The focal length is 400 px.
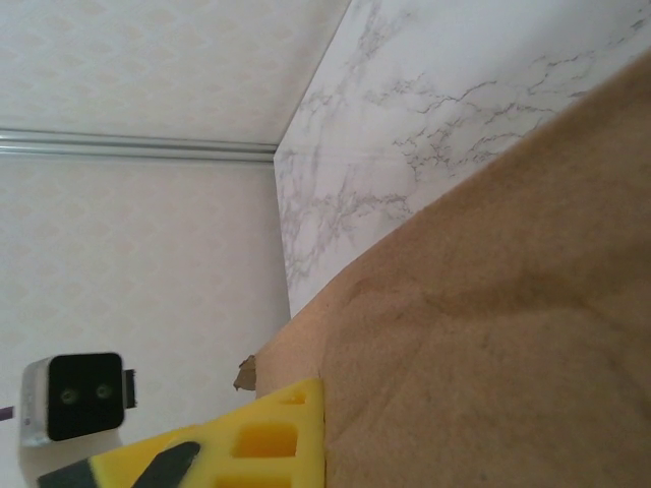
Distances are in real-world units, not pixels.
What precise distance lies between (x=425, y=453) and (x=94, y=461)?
0.453 ft

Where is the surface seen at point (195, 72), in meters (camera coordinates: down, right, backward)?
(-0.244, -0.181, -0.556)

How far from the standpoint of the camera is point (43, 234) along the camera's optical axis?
637mm

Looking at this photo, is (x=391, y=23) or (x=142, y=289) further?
(x=142, y=289)

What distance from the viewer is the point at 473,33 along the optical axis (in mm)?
263

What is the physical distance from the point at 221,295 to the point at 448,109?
53.7cm

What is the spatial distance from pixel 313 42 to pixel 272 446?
55.1 centimetres

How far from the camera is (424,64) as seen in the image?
314 mm

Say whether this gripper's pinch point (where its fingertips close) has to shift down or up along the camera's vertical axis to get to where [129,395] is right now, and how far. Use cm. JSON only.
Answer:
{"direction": "down", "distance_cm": 4.8}

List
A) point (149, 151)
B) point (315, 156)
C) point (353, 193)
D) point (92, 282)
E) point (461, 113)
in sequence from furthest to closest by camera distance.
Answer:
point (149, 151)
point (92, 282)
point (315, 156)
point (353, 193)
point (461, 113)

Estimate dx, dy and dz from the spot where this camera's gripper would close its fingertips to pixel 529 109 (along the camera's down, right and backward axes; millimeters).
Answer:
(-114, 115, -132)

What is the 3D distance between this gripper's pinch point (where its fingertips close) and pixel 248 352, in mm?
640

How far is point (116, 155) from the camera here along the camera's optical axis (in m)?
0.693

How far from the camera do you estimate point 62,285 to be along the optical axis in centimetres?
62.9

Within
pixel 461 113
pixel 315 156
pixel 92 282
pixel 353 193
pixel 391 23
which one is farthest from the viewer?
pixel 92 282

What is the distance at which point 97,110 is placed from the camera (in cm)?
60.9

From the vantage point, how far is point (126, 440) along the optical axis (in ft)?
1.981

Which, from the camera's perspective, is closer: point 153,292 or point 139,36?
point 139,36

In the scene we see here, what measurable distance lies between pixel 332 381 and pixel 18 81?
644 mm

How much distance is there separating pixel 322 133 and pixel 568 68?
34.6cm

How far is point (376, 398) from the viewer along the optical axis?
77mm

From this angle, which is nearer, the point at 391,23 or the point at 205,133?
the point at 391,23

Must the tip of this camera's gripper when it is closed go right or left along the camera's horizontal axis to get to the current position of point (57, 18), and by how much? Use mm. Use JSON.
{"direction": "left", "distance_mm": 293}

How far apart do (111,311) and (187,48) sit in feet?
1.377

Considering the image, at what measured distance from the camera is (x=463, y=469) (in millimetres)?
57

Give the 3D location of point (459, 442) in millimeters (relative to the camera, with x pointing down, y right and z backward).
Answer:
(31, 21, -64)

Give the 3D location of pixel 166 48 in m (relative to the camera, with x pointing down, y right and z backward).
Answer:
(-0.251, -0.200, -0.500)
